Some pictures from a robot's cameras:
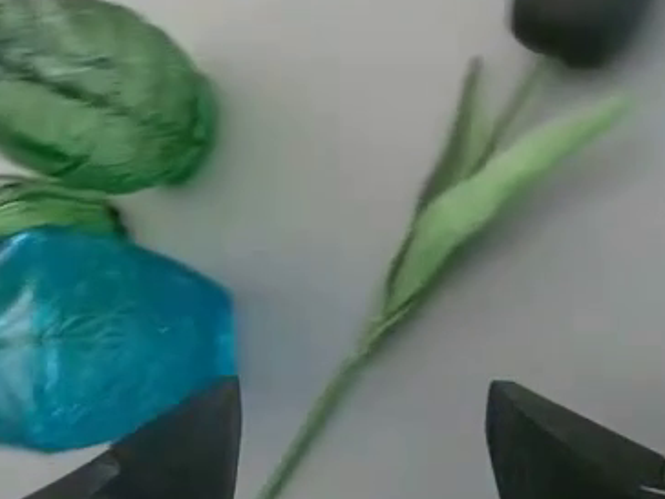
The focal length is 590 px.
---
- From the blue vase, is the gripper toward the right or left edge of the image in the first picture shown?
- Right
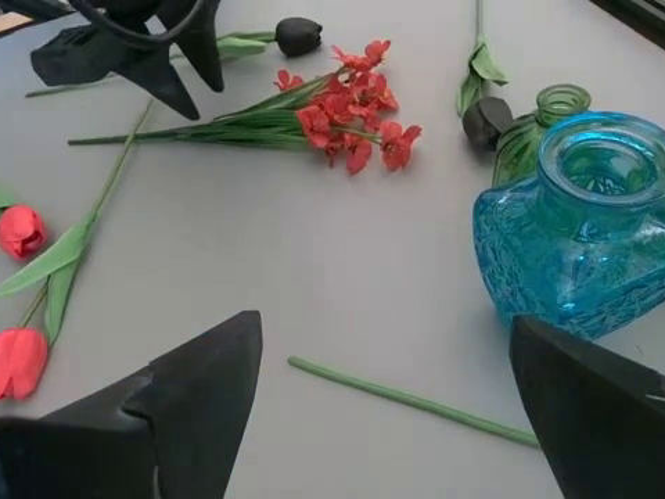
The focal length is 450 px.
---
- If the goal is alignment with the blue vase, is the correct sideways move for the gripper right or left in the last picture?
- Right
